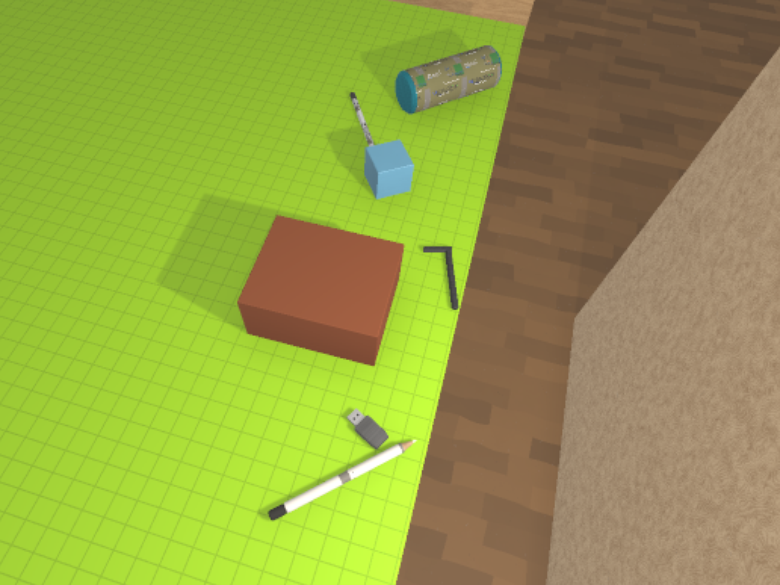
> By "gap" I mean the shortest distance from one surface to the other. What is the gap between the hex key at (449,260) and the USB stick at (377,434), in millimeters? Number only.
145
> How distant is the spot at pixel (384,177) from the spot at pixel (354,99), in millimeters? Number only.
171
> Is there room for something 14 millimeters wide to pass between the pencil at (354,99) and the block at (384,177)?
no
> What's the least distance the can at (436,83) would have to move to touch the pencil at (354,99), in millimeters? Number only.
50
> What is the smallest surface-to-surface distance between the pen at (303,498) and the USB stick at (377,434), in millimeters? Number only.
5
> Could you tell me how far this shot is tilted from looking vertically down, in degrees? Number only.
33
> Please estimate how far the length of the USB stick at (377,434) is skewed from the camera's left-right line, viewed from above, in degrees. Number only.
43
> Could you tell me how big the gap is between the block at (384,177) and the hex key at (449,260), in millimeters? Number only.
83
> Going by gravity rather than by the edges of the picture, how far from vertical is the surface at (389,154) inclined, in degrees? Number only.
90
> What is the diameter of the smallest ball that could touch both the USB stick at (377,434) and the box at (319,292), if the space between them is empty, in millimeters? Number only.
48
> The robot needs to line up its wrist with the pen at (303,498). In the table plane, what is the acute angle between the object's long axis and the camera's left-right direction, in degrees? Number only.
29
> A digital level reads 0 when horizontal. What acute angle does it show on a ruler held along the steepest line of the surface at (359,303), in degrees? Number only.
0
